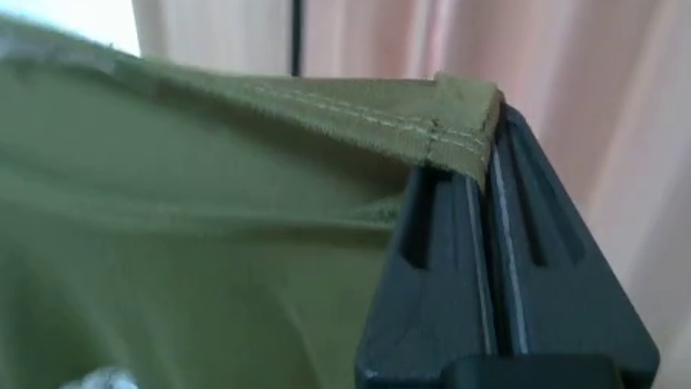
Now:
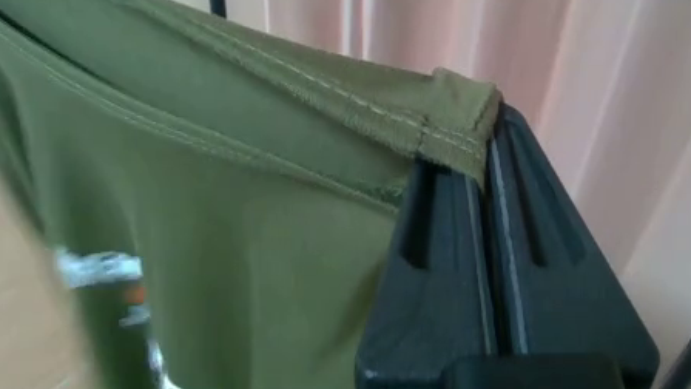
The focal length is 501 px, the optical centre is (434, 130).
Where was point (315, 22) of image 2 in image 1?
[385, 49]
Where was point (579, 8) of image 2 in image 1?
[655, 55]
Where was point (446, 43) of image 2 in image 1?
[514, 80]
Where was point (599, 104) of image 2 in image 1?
[668, 153]
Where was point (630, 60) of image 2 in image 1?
out of view
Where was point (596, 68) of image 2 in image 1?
[668, 117]
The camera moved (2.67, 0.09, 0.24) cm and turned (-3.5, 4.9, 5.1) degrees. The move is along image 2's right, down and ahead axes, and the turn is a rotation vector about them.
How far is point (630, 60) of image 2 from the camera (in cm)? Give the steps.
In image 1: out of view, so can't triangulate
Depth by eye ≈ 59.2 cm
